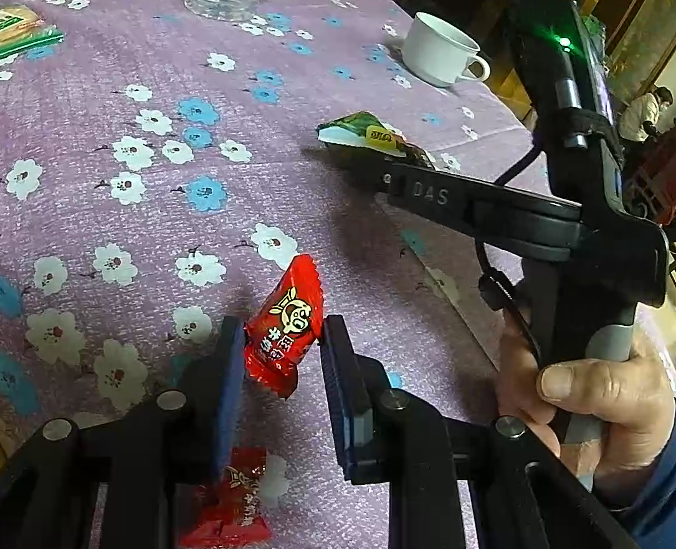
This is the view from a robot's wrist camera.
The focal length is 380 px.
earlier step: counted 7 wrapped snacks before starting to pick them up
What's the distance to the spot at <469, 298> from the camera position, in millimeters?
226 millimeters
Estimate the camera's range to the red snack packet at <286, 325>. (in millimeters)
114 millimeters
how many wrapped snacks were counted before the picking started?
7 wrapped snacks were counted.
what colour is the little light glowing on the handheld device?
green
Can you estimate how far the spot at <38, 368> is from the red snack packet at <286, 325>, in millimeters?
95 millimeters
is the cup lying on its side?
no, the cup is standing upright.
What's the distance from my viewpoint to the spot at <296, 136>, in millimeters?
243 millimeters
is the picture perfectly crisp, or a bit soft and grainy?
it's a bit soft and grainy.
